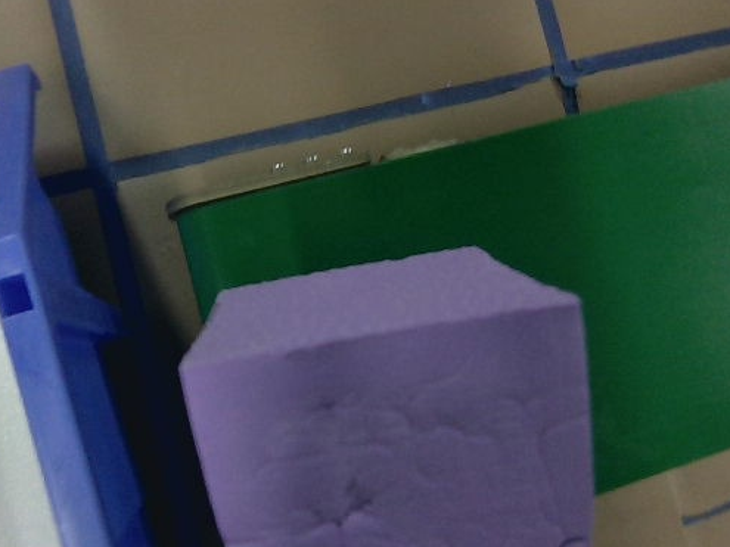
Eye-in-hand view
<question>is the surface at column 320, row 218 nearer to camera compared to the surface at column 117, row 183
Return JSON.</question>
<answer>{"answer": true}</answer>
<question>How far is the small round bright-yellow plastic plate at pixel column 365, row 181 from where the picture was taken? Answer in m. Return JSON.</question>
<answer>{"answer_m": null}</answer>
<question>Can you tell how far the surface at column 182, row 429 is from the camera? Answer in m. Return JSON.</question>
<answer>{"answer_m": 0.310}</answer>
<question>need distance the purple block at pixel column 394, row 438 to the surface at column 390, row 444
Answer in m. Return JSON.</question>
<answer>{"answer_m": 0.001}</answer>
